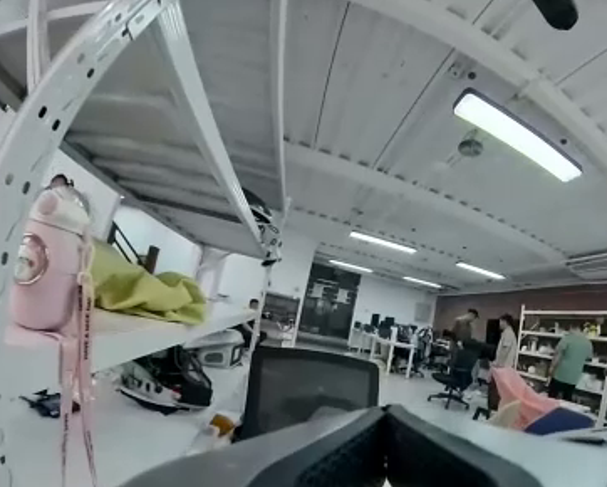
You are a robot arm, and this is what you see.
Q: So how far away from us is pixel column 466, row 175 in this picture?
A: 2.42 metres.
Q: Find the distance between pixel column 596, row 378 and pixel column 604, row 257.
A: 1.95 metres.
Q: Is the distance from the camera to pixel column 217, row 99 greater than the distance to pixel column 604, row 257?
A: Nope.
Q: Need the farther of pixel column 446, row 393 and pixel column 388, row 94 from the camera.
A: Pixel column 446, row 393.
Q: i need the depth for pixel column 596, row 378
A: 1.78 metres.
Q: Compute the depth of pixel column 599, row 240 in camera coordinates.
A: 2.09 metres.
